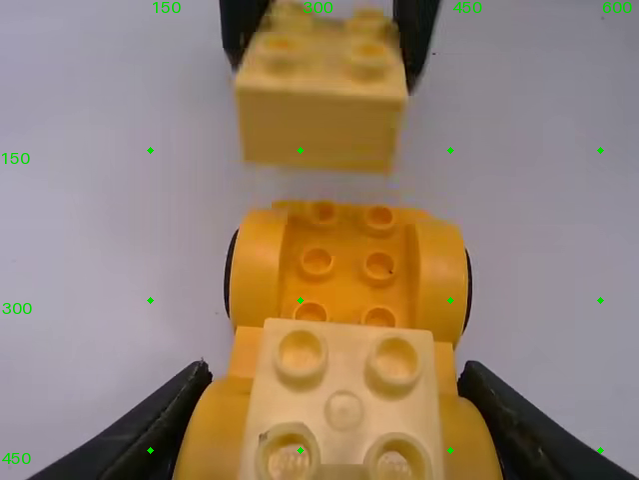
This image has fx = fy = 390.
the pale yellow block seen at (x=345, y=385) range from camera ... 2.6 inches
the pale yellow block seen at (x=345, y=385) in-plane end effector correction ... 0.1 inches to the right, 0.9 inches up
